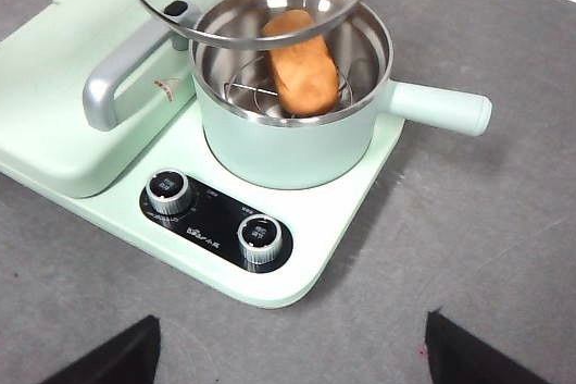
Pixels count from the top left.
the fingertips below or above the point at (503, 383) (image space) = above
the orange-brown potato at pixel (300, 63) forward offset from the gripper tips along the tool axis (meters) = 0.282
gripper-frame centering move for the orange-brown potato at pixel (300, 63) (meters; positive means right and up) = (0.007, 0.043)
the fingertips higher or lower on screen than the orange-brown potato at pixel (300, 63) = lower
